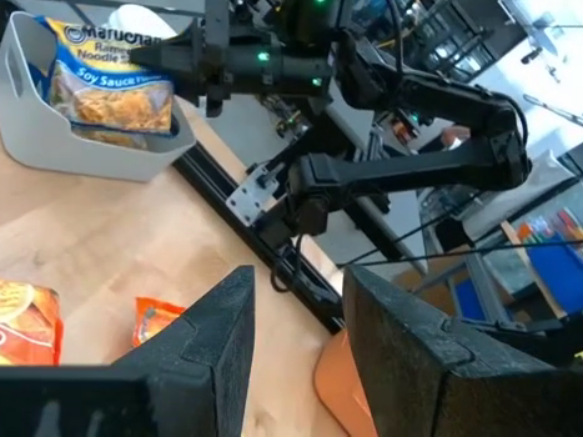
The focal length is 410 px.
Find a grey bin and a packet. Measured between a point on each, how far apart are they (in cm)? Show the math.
Grey bin: pixel (40, 141), depth ~ 37.2 cm
Packet: pixel (112, 98), depth ~ 40.5 cm
Offset in the image plane ~ 7.4 cm
Depth offset = 40.5 - 37.2 = 3.3 cm
Straight-line distance = sqrt(offset in the image plane**2 + depth offset**2) = sqrt(7.4**2 + 3.3**2) = 8.1 cm
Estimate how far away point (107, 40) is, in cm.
40.8
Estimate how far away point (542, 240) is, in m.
2.315
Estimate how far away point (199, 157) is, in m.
0.595
